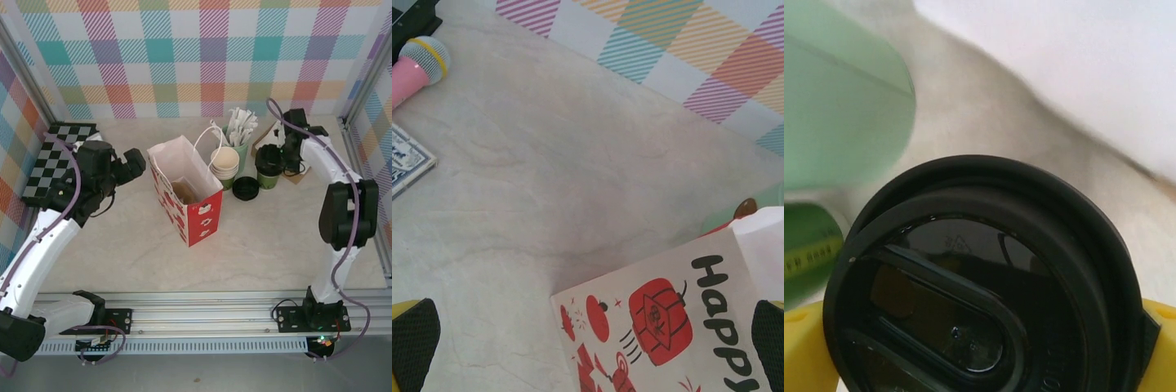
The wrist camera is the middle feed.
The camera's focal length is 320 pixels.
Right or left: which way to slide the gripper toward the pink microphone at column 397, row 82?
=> left
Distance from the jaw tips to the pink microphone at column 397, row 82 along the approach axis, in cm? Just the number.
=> 30.4
